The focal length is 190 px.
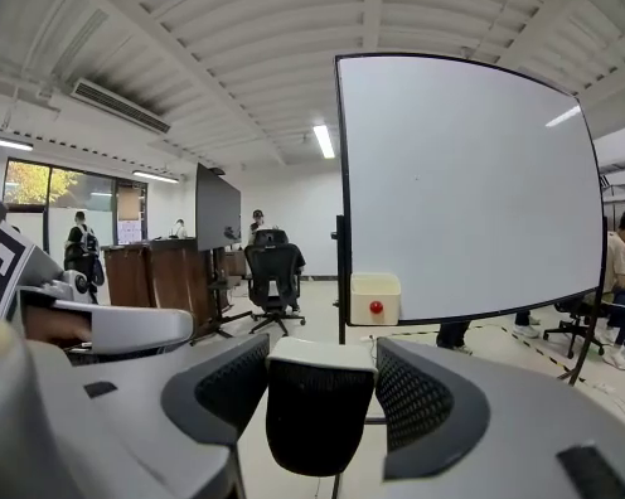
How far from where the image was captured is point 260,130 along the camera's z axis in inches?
107.83

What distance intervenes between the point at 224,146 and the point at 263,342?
399.6 cm

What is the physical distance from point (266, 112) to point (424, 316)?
3.032m

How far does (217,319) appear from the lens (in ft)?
6.558

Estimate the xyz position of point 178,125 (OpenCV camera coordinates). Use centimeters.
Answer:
(-211.5, -188.6, 226.7)

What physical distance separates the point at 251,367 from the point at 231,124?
336.3 cm

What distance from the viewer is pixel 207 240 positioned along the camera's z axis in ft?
4.940

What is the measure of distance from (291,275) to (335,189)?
2.587 meters

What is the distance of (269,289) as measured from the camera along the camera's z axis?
1.993 m

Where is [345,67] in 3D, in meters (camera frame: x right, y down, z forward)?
(0.106, -0.604, 0.469)

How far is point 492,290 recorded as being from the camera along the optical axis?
1.453 ft

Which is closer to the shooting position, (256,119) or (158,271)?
(158,271)

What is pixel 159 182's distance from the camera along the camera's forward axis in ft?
12.561

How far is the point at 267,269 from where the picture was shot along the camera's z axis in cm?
195.8

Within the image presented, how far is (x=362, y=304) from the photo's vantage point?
0.431m

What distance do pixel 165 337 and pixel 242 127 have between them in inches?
132.98

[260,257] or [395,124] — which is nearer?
[395,124]

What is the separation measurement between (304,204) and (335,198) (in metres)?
0.691

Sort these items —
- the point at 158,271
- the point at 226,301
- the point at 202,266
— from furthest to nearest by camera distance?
1. the point at 226,301
2. the point at 202,266
3. the point at 158,271

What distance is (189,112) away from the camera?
80.58 inches

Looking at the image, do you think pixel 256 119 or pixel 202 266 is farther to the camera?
pixel 256 119

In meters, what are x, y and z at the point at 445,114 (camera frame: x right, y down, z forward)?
(0.406, -0.410, 0.423)

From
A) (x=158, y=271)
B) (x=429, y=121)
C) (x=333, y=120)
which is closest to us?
(x=429, y=121)
